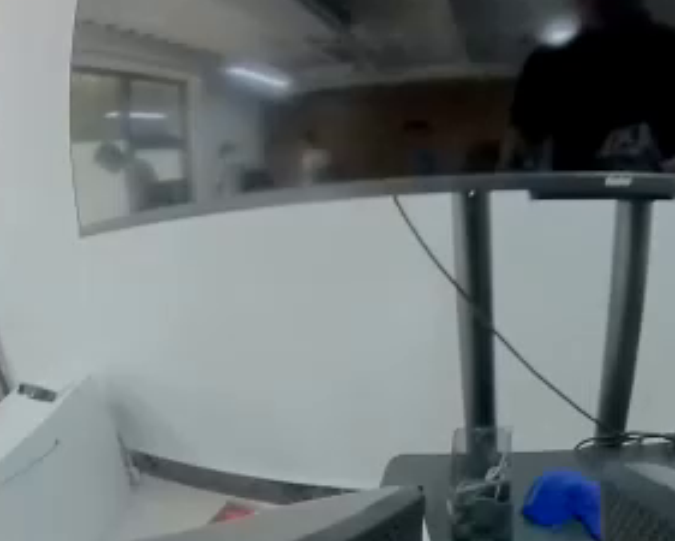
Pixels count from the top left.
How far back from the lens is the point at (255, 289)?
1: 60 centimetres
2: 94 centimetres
2
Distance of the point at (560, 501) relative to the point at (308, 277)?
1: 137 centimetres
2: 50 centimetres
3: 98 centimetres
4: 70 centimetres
4
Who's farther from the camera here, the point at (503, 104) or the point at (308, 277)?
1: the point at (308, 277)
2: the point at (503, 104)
1
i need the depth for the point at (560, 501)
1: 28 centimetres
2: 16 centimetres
1
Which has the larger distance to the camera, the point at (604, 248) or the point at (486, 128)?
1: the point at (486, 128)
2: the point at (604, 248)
2
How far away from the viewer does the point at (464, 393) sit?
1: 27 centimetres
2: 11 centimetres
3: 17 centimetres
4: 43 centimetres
4
